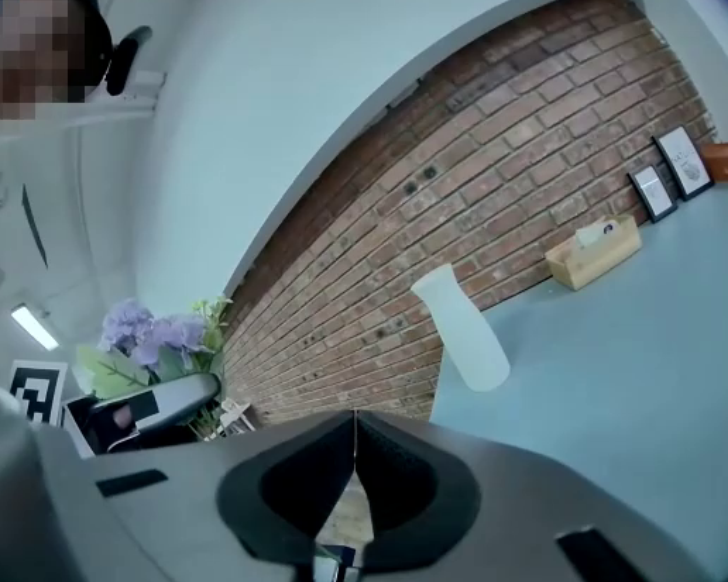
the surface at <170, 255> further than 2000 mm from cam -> Nope.
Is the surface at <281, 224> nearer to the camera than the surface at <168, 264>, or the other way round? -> The surface at <281, 224>.
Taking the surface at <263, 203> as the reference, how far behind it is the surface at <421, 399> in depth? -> 162 mm.
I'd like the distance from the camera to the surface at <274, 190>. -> 657 mm.
